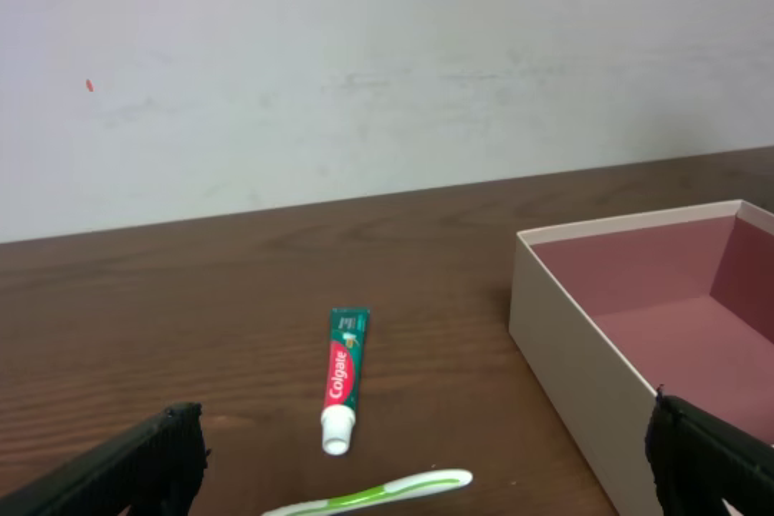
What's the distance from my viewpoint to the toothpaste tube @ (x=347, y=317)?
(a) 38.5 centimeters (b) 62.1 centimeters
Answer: a
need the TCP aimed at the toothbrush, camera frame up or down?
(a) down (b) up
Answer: a
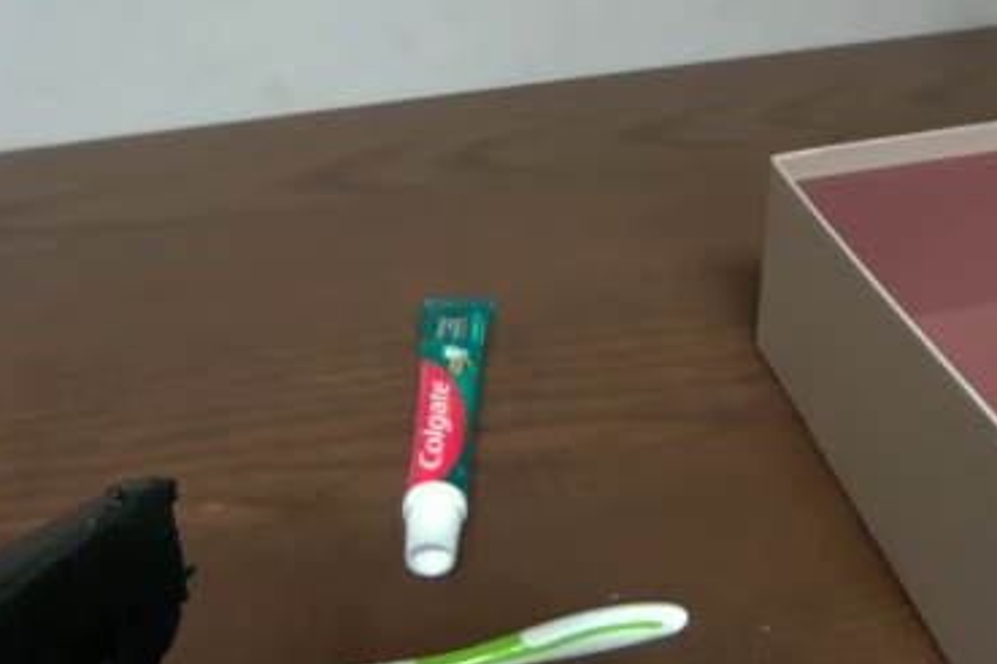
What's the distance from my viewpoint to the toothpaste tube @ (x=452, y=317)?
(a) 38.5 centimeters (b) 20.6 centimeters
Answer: a
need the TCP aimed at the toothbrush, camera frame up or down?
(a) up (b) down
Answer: b
